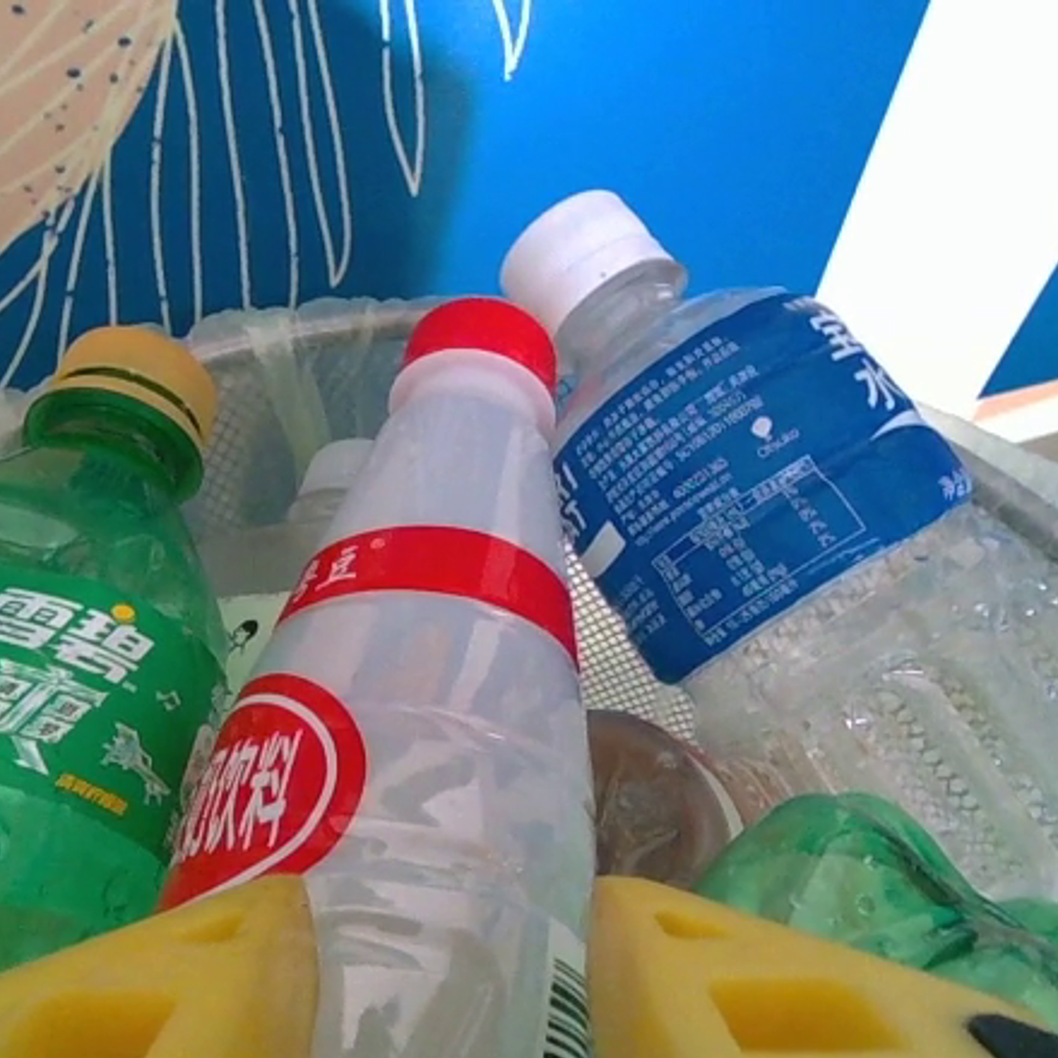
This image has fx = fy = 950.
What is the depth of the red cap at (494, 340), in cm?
18.3
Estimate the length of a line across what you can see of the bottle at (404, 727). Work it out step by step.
True span ≈ 4.5 cm
Opposite edges: (224, 727), (585, 727)
Span in the image = 585 - 224 = 361 px
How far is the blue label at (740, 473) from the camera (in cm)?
15.6
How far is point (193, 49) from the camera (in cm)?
21.4
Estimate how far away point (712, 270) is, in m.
0.32
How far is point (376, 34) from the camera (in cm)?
22.7
